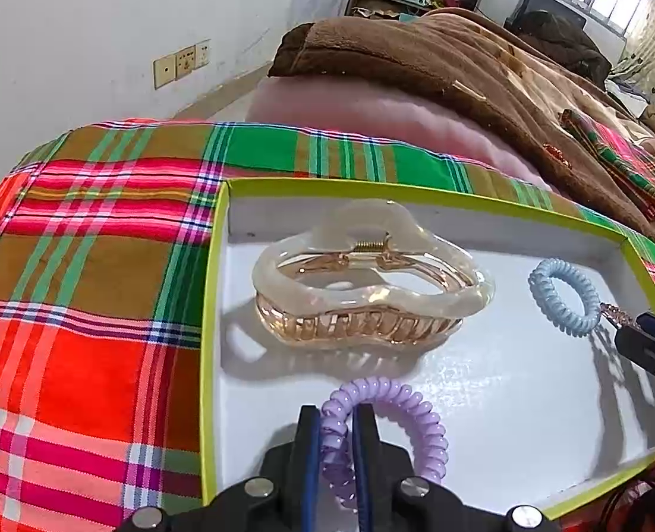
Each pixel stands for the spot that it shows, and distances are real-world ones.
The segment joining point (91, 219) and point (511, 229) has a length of 23.6 cm.
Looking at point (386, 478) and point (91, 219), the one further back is point (91, 219).
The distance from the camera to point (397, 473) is 7.7 cm.
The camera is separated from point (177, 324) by 14.1 cm.
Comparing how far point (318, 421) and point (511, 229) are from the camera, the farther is point (511, 229).
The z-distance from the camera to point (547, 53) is 152.9 cm.
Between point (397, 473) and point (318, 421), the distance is 3.4 cm.
